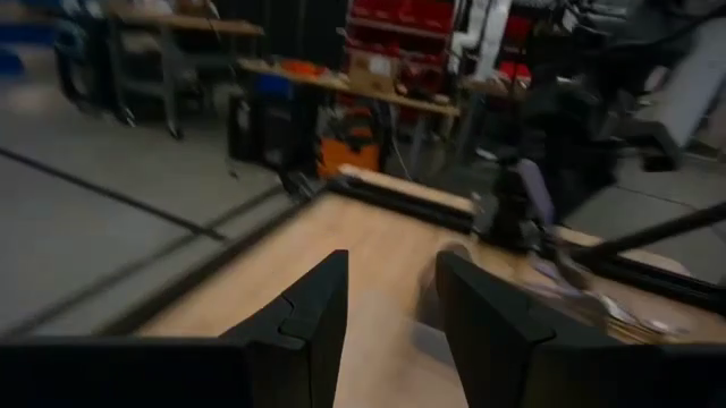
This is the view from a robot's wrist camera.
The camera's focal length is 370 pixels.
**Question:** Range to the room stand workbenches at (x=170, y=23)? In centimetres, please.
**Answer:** 301.7 cm

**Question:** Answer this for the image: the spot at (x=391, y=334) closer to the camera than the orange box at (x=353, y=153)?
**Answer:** yes

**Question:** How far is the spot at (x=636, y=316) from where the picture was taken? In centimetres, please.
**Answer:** 54.3 cm

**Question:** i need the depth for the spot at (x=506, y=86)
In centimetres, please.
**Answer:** 239.1 cm

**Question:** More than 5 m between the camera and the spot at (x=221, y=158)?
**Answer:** no

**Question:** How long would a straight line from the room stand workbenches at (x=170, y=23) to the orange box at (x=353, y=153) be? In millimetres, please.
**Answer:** 1925 mm

